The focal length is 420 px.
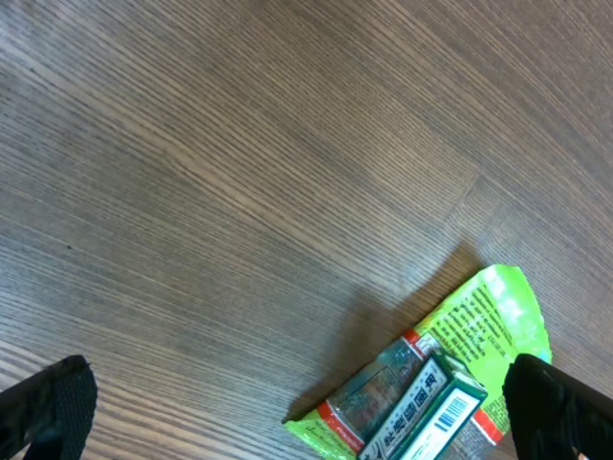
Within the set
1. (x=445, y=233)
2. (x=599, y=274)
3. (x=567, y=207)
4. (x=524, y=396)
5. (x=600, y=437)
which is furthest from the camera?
(x=599, y=274)

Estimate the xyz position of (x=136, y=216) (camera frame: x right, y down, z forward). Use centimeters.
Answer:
(-8.7, -0.7, 21.2)

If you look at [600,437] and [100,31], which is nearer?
[600,437]

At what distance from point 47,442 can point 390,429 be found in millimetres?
231

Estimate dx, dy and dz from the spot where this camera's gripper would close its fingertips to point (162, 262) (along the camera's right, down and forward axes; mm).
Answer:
(-75, -17, 127)

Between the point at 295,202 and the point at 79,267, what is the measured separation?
0.386 feet

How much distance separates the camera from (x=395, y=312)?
27.3 centimetres

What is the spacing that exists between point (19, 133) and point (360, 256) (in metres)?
0.188

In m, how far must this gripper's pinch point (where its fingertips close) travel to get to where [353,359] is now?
0.189

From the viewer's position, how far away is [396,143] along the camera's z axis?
241 mm

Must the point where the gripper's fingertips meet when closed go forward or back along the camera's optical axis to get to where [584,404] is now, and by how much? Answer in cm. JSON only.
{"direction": "back", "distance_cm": 2.4}

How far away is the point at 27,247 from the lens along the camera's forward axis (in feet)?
0.659

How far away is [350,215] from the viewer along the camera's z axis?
9.66 inches

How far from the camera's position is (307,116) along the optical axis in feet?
0.730

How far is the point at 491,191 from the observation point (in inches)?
10.58

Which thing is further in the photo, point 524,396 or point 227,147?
point 227,147

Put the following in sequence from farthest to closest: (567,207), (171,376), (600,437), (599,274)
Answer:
1. (599,274)
2. (567,207)
3. (171,376)
4. (600,437)

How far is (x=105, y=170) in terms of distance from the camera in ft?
0.661

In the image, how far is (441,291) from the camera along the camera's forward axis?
0.280 metres

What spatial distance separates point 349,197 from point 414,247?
57 mm

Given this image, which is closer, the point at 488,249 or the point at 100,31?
the point at 100,31

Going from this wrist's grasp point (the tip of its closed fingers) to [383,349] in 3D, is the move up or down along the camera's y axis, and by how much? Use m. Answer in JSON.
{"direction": "down", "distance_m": 0.046}

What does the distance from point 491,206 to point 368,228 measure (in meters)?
0.088

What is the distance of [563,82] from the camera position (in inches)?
10.33

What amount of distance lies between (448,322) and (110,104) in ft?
0.778

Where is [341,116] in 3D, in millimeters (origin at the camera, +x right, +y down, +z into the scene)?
(19, -62, 228)

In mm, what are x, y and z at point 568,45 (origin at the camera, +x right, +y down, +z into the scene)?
(163, -115, 256)
